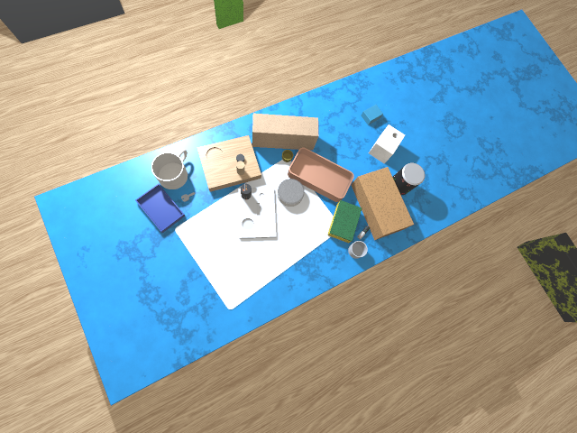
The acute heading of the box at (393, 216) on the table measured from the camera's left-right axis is 70 degrees.
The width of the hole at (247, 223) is 0.04 m.
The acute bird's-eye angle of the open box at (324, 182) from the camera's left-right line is 27 degrees.
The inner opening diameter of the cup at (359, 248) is 0.05 m.
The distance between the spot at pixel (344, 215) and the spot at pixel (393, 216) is 0.15 m.
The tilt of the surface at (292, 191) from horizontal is 0 degrees.
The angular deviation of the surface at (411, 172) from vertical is 90 degrees.
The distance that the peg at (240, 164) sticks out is 0.05 m.
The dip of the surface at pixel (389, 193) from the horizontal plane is 0 degrees.
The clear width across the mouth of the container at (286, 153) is 0.03 m.
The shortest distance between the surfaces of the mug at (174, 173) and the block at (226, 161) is 0.03 m.
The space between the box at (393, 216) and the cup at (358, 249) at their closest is 0.05 m.
